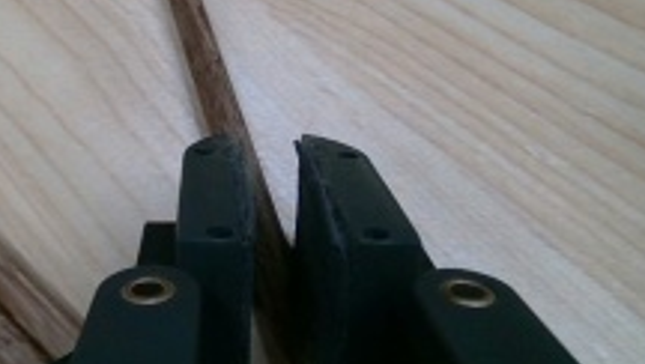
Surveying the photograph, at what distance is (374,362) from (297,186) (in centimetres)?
3.0

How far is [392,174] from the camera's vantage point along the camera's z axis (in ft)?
0.406

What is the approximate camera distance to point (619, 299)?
0.121m

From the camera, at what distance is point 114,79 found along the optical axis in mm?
122

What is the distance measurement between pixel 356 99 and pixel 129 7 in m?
0.051

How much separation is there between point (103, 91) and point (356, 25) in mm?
55

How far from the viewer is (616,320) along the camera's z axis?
11.9 cm

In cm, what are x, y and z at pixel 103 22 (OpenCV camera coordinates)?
(-4.5, -3.3, 12.8)

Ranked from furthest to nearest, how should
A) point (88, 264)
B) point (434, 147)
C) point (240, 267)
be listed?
point (434, 147) > point (88, 264) > point (240, 267)

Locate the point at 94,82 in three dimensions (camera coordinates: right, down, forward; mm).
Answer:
(-44, -20, 121)

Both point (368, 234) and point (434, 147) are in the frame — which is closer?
point (368, 234)

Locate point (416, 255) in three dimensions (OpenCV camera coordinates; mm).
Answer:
(10, 8, 76)

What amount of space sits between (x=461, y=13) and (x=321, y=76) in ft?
0.120

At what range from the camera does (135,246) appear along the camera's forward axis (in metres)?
0.108

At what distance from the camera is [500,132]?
133mm

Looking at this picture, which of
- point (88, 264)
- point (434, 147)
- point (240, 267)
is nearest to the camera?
point (240, 267)

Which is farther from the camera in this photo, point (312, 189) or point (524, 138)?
point (524, 138)

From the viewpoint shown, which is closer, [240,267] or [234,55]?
[240,267]

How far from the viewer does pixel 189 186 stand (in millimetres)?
84

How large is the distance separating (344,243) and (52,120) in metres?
0.068

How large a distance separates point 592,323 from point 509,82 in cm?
5.0

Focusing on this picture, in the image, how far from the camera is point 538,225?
0.125m

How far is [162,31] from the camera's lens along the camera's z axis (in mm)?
130
